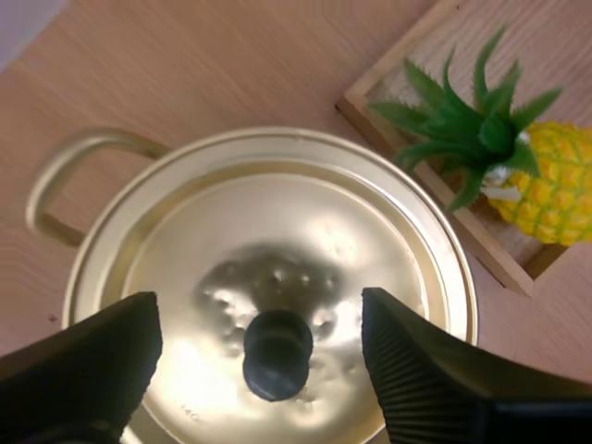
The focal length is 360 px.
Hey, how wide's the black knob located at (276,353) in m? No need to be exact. 0.02 m
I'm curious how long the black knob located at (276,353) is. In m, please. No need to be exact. 0.03 m
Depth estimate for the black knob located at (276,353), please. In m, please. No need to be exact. 0.12 m
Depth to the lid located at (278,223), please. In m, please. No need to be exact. 0.15 m
